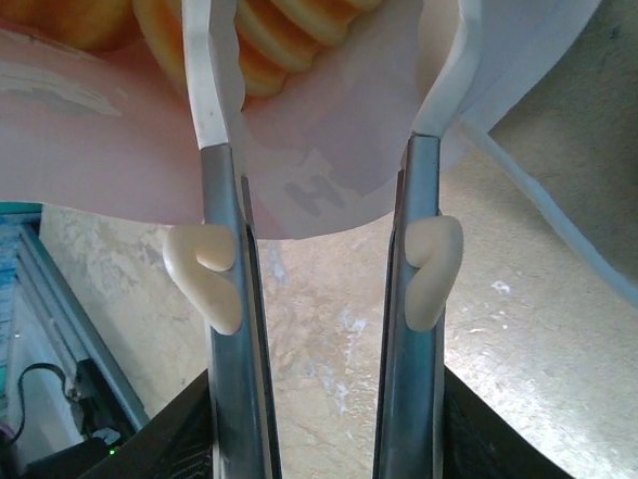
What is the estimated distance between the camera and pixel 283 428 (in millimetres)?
218

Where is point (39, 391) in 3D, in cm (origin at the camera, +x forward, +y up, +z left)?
(48.8, -17.6, 32.4)

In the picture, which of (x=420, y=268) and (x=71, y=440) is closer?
(x=420, y=268)

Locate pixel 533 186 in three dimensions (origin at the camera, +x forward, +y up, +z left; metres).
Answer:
(0.132, 0.017, -0.067)

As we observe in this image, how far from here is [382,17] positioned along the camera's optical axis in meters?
0.156

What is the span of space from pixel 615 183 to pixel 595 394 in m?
0.062

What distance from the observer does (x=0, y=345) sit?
1.851 ft

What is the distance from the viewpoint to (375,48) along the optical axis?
6.23 inches

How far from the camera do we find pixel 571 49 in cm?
12.2

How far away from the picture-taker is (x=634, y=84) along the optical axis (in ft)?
0.373

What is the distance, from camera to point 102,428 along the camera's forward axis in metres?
0.352

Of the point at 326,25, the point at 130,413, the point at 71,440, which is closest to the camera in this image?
the point at 326,25

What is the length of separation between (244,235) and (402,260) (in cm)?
3.1

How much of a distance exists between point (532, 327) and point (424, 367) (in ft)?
0.261

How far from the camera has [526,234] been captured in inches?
5.29

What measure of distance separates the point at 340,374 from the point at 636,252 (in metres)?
0.122

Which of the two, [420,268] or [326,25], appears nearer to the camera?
[420,268]

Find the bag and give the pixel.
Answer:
[330,189]

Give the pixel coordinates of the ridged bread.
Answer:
(285, 26)
